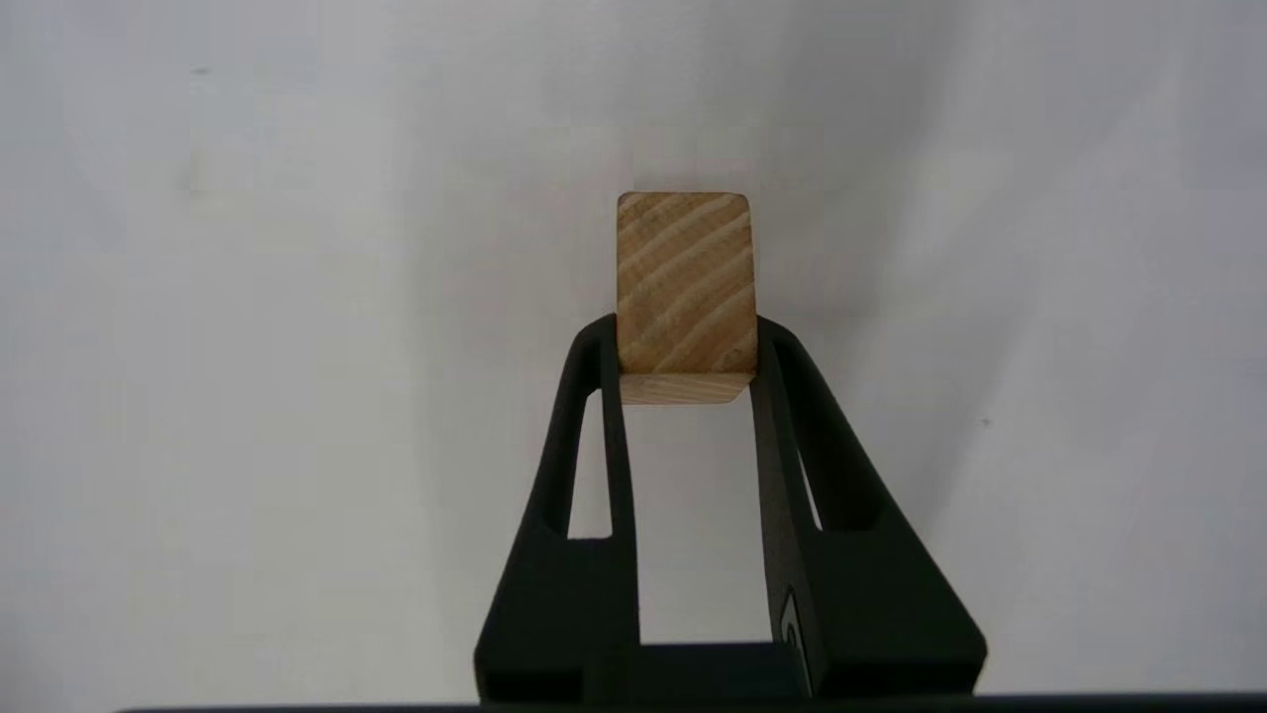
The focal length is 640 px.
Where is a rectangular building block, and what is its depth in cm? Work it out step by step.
Location: (684, 288)
Opposite edges: (617, 298), (755, 298)
Apparent size = 755 - 617 = 138 px
Actual size: about 2.4 cm
Distance = focal length * actual size / apparent size = 640 * 2.4 / 138 = 11.1 cm
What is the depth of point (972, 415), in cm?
16.1
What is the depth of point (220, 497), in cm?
20.5
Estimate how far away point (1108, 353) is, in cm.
14.8
